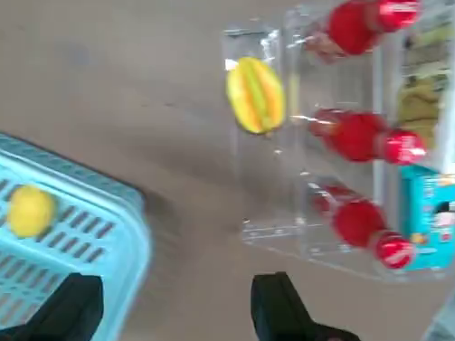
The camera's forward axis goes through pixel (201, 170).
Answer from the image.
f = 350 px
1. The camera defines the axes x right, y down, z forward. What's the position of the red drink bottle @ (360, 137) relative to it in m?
(0.142, -0.030, 0.313)
